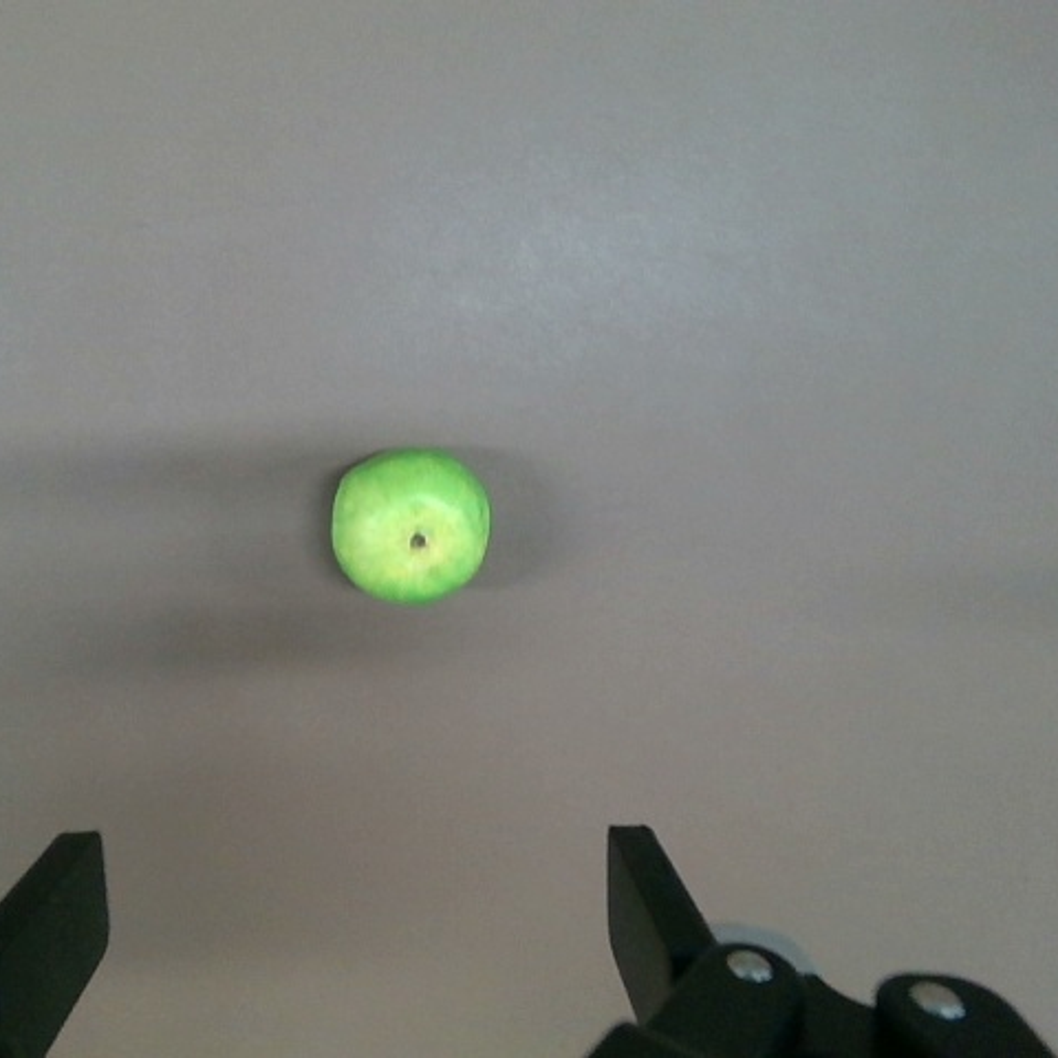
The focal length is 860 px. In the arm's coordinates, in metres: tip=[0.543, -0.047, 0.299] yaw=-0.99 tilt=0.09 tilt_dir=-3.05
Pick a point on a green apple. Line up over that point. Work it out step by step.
Green apple: at (411, 530)
Spot straight below the gripper: (405, 561)
Offset right in the image ≈ 0.002 m
Offset up in the image ≈ 0.014 m
Image right, in the arm's axes = (cos(yaw), sin(yaw)) = (cos(-0.99), sin(-0.99)) = (0.549, -0.836)
Image up, in the arm's axes = (-sin(yaw), cos(yaw)) = (0.836, 0.549)
Move = offset right · image right + offset up · image up = 0.002 · (0.549, -0.836) + 0.014 · (0.836, 0.549) = (0.013, 0.006) m
Target = tip + move = (0.543, -0.047) + (0.013, 0.006) = (0.556, -0.041) m
Length of the move = √(0.013² + 0.006²) = 0.014 m
Lined up before the move (within 0.02 m)? 0.014 < 0.02, so yes
